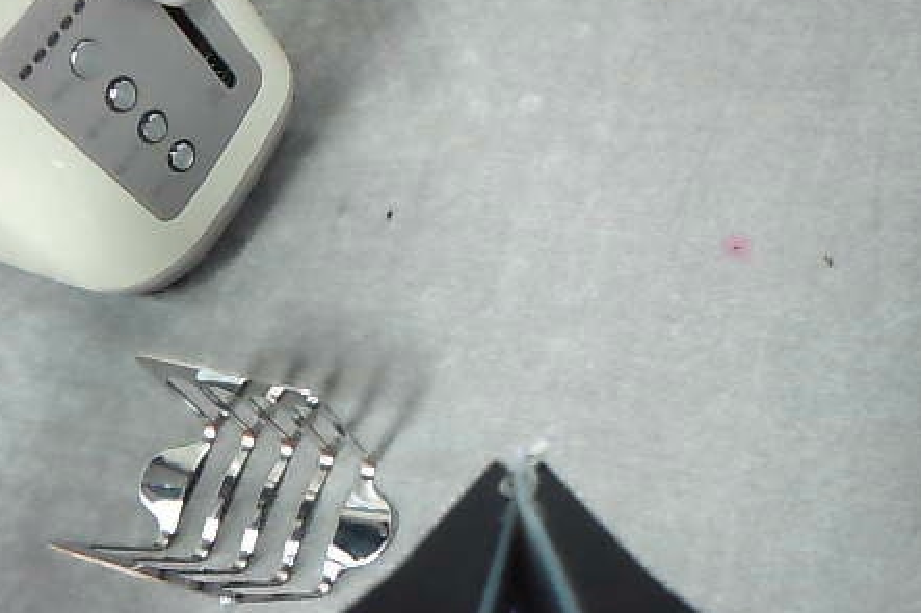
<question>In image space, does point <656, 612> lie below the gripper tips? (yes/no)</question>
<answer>yes</answer>
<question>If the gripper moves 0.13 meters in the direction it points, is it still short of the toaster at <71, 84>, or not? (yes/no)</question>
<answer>yes</answer>
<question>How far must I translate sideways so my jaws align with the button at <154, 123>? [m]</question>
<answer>left by 0.149 meters</answer>
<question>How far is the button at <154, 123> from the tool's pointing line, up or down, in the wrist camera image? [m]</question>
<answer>up by 0.002 meters</answer>
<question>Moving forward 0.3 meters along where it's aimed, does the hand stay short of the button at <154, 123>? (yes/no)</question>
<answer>no</answer>
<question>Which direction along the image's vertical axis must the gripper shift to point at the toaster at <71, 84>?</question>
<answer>up</answer>
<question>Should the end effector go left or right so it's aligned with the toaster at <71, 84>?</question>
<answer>left</answer>
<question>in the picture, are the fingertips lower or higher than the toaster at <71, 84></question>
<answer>lower</answer>
